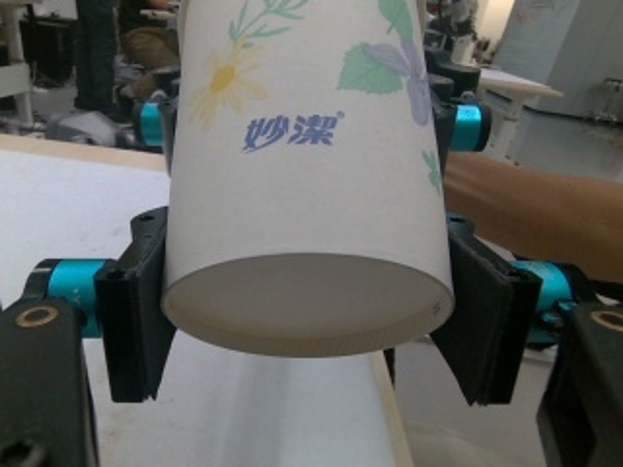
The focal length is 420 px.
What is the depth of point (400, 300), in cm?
8.0
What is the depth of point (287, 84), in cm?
7.7
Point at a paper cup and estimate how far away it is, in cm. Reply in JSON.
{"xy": [308, 269], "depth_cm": 7.2}
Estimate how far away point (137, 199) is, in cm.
45.9
